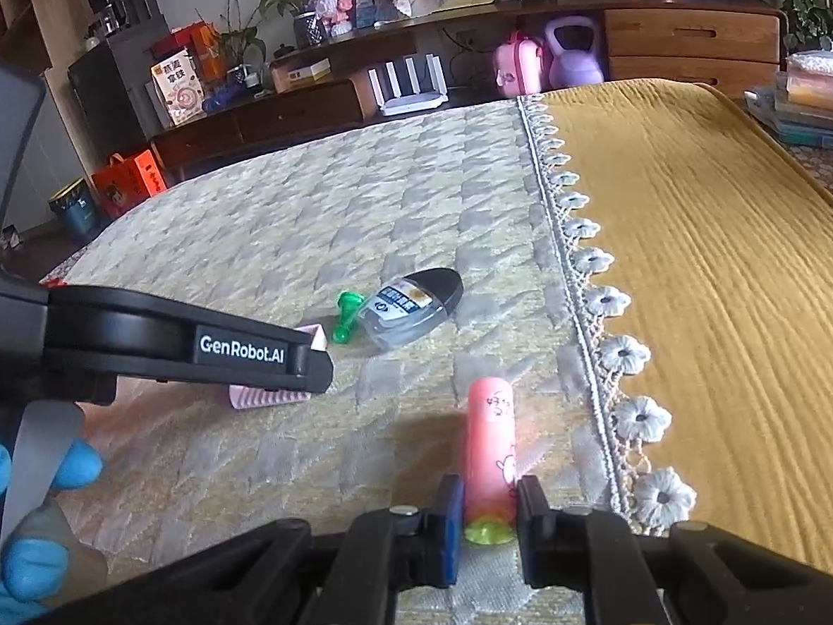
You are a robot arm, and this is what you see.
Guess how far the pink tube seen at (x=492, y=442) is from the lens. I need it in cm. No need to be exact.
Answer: 15
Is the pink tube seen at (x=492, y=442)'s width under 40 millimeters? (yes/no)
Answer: Yes
